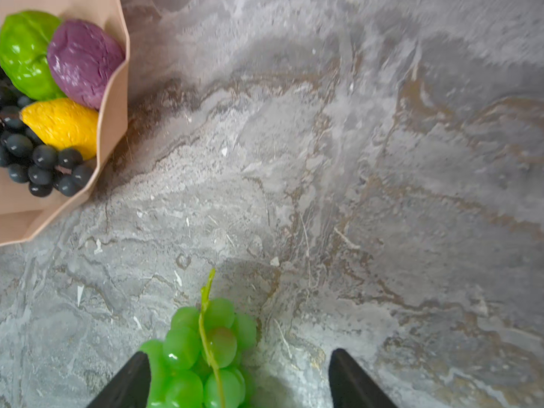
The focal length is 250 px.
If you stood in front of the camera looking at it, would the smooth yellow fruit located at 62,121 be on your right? Yes
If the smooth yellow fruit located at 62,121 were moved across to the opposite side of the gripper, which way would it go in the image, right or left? Right
